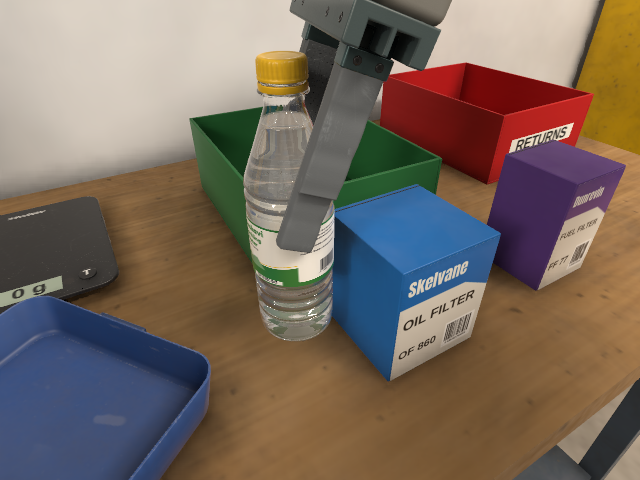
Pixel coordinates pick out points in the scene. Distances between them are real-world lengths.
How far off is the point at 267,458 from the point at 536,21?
1.180m

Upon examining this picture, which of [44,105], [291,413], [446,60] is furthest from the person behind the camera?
[446,60]

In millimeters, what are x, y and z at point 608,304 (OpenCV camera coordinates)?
(301, 67, 432)

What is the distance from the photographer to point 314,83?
29.1cm

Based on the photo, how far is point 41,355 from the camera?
0.375m

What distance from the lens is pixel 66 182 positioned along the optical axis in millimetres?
673

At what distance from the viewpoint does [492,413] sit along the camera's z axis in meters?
0.330

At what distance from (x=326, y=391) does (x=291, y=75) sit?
0.248m

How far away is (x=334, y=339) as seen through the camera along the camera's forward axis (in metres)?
0.394

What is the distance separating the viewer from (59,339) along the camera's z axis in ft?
1.280

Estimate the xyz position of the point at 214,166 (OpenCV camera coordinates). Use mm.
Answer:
(-134, -93, 526)

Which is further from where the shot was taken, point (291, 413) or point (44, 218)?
point (44, 218)

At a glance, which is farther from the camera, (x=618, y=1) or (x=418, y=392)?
(x=618, y=1)

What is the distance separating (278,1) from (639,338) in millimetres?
696

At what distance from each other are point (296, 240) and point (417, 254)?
95 mm

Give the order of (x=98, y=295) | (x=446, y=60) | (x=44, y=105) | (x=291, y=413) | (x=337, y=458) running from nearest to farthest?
(x=337, y=458), (x=291, y=413), (x=98, y=295), (x=44, y=105), (x=446, y=60)

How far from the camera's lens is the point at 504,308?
0.428m

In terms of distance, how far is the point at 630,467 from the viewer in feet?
3.785

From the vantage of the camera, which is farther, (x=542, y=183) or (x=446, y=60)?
(x=446, y=60)

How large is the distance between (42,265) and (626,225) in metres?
0.729

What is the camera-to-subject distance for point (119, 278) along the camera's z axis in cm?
46.9

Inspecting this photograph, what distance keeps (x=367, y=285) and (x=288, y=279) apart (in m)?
0.070

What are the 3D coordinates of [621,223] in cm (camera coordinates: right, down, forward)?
(40.8, -2.2, 56.0)
